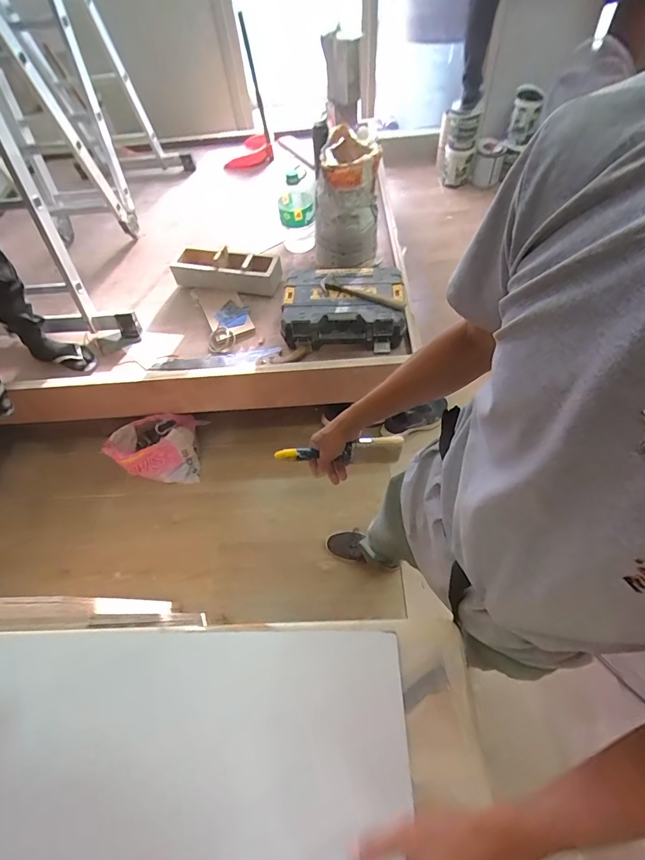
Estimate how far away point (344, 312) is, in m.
1.278
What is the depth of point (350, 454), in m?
0.698
